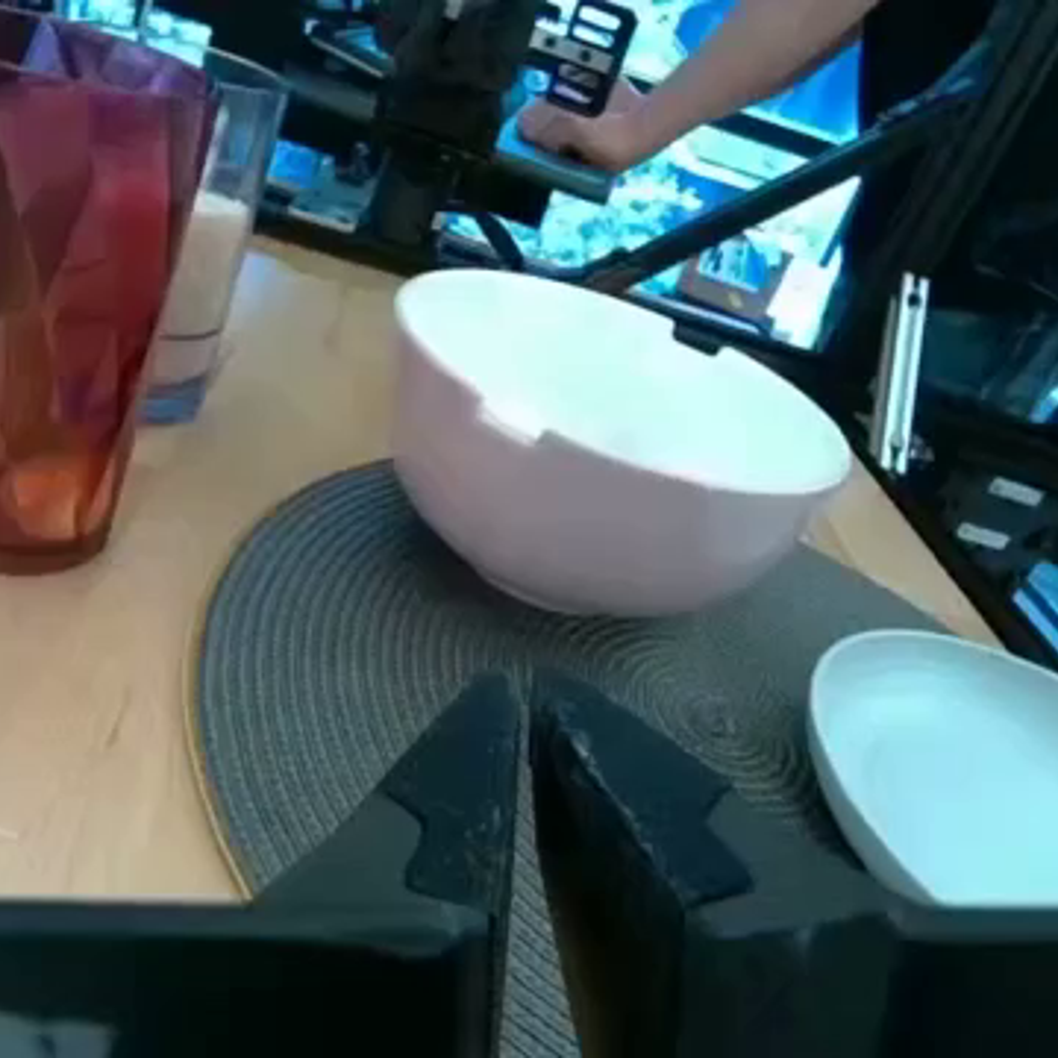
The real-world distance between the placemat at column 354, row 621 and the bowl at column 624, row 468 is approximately 4.5 in.
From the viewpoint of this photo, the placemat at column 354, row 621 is 13.6 in away.
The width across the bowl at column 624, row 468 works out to 6.0 in.
